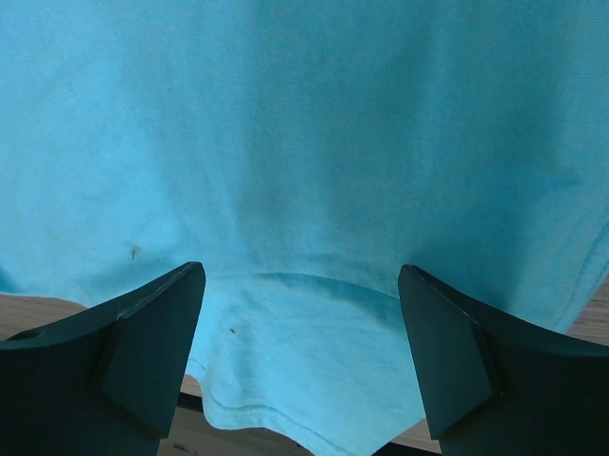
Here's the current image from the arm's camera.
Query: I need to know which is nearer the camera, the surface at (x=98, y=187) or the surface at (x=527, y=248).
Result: The surface at (x=527, y=248) is nearer.
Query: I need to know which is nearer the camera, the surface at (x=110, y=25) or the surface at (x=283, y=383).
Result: The surface at (x=110, y=25) is nearer.
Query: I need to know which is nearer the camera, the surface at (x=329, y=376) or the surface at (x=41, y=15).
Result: The surface at (x=41, y=15) is nearer.
